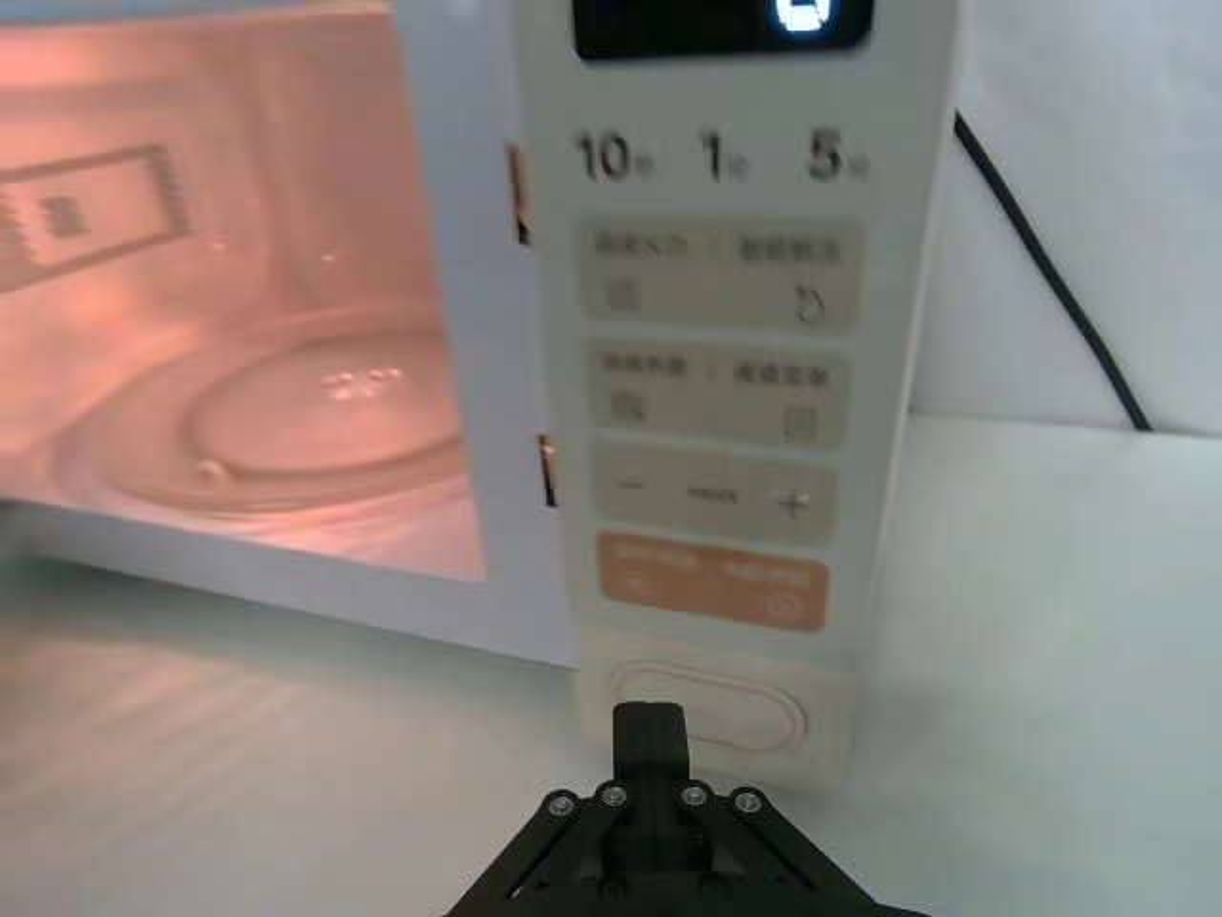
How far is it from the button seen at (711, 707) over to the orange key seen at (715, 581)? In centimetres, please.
They're about 4.6 cm apart.
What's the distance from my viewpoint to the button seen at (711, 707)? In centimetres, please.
Roughly 21.4 cm from the viewpoint.
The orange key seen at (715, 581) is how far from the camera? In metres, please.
It's 0.191 m away.
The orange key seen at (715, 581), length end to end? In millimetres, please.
It comes to about 59 mm.
